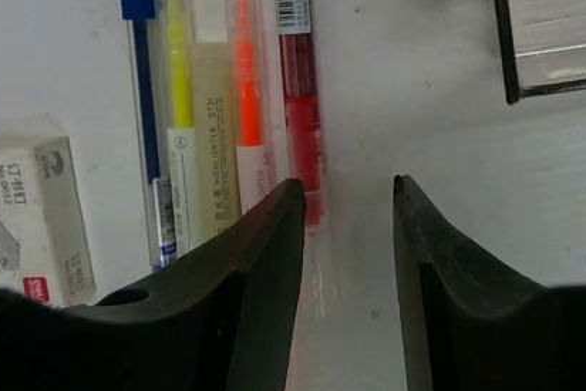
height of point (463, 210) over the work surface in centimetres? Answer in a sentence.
Its height is 0 centimeters.
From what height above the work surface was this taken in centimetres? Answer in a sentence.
It's 15 centimeters up.
